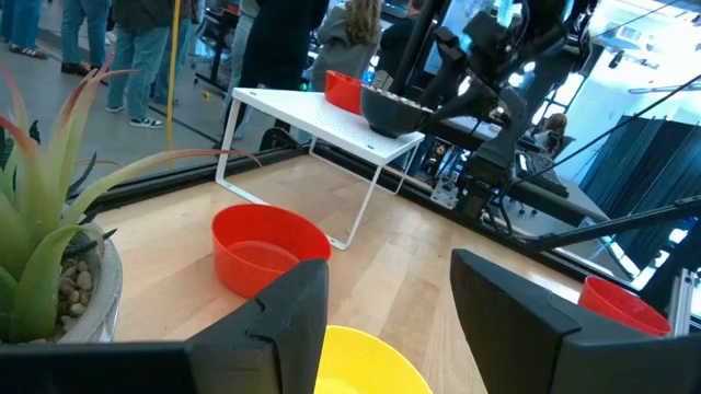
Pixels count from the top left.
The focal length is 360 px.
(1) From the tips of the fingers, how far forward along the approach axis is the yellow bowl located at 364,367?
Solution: Something like 0.110 m.
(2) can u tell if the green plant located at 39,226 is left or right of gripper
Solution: It's left for the green plant located at 39,226.
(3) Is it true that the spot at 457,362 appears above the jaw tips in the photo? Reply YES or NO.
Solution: NO.
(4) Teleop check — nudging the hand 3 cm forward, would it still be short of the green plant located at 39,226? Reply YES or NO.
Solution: YES
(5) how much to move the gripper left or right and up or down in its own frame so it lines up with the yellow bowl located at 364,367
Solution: It's 0.002 m to the left and 0.153 m down in the gripper's frame.
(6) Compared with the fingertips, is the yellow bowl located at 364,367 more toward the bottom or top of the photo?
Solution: The yellow bowl located at 364,367 is closer to the bottom edge than the fingertips.
